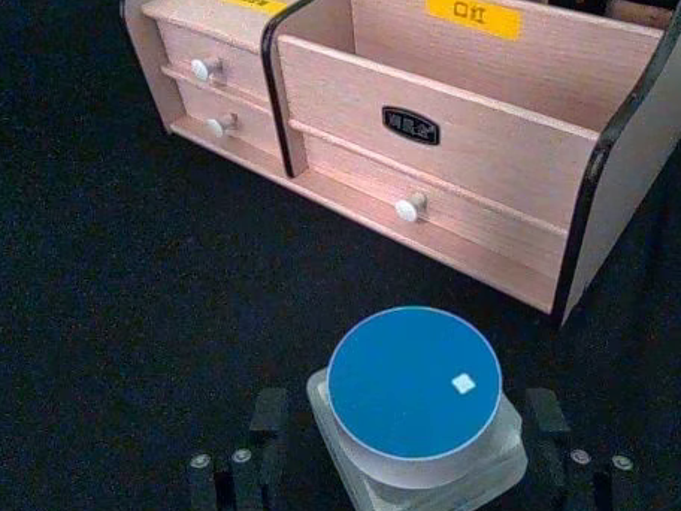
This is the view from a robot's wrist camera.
Depth reading at point x=459, y=342, in cm? Leave out the unit. 18.7
Depth reading at the blue-lidded jar at x=414, y=384, in cm? Leave out the unit. 17.9
Depth reading at point x=57, y=169, in cm? Leave out the unit. 37.7
Depth reading at point x=147, y=438, in cm? Leave out the unit. 24.3
Depth reading at point x=411, y=360, in cm? Leave out the unit. 18.5
Depth reading at point x=29, y=357, in cm? Leave out the unit. 27.7
Depth reading at point x=672, y=51, in cm? Leave out the unit. 20.8
